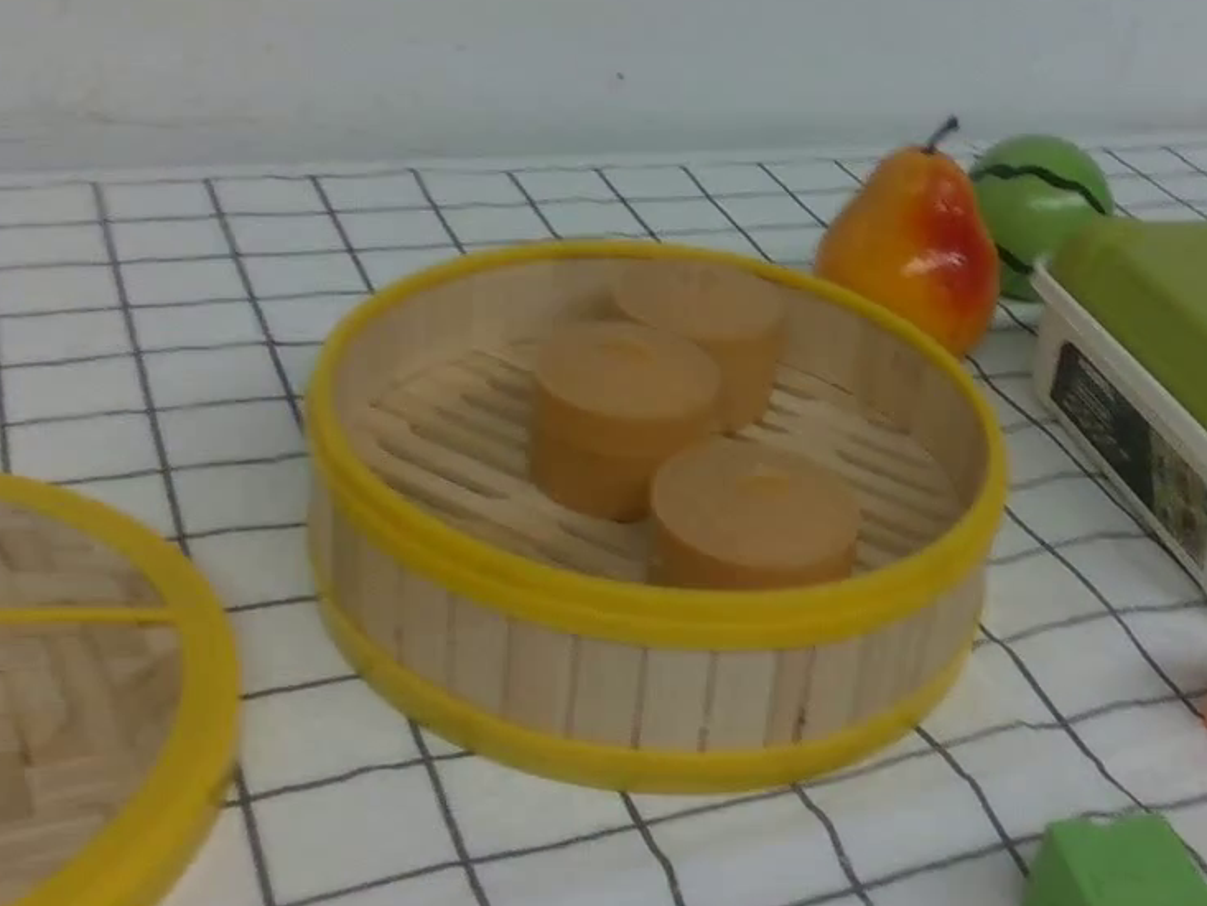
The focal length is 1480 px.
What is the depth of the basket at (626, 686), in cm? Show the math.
Physical size ≈ 19.3 cm
Edges: (314, 484), (986, 551)
Size in pixels = √((986 − 314)² + (551 − 484)²) = 675 px
Distance from the camera = focal length × physical size / size in pixels = 1480 × 19.3 / 675 = 42.3 cm
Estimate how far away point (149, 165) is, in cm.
70.5
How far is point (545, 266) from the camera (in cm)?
53.2
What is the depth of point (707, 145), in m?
0.833
